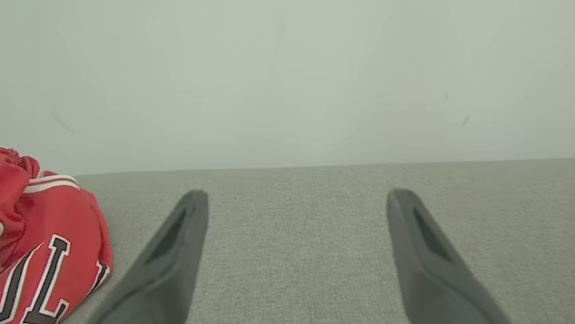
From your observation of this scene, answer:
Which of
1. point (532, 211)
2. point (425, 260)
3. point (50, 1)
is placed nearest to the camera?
point (425, 260)

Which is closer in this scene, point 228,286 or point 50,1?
point 228,286

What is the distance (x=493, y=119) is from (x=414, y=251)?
0.633m

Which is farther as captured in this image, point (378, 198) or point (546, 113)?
point (546, 113)

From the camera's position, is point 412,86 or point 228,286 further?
point 412,86

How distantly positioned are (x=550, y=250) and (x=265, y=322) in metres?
0.225

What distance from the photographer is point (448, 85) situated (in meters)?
0.630

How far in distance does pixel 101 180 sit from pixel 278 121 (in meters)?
0.260

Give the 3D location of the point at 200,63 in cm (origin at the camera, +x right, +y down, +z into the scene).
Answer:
(-12.0, -13.7, 61.5)

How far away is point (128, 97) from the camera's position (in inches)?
24.83

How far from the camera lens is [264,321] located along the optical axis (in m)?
0.268

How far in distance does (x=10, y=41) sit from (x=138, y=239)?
16.47 inches

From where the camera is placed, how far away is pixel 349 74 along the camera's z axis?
0.623 m

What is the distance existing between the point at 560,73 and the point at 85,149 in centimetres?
70.6

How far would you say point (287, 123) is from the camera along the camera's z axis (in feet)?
2.124

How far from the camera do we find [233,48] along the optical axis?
60.9 centimetres

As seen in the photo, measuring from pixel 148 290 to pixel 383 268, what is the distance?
257 mm

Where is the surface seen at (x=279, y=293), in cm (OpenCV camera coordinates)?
(-0.5, 8.9, 28.9)

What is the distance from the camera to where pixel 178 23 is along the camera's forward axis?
0.596m

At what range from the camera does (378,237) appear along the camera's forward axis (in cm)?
34.5

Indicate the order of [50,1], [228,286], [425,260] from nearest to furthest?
[425,260] < [228,286] < [50,1]

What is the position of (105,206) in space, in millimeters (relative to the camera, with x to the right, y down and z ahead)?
(-180, 44, 427)

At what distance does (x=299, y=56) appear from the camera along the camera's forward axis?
615mm
